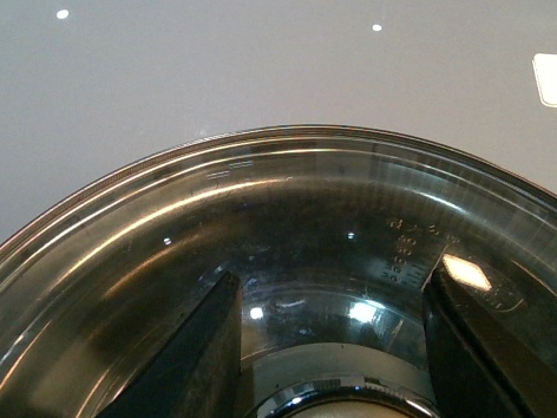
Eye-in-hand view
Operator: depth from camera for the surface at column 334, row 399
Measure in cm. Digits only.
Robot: 7.6
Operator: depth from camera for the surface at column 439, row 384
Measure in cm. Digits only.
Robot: 8.7
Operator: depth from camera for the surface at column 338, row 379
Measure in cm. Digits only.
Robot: 8.0
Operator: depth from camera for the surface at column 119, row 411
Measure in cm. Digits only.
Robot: 6.5
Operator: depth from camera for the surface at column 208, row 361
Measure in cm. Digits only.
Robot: 7.3
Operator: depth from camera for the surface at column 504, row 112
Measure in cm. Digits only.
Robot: 37.3
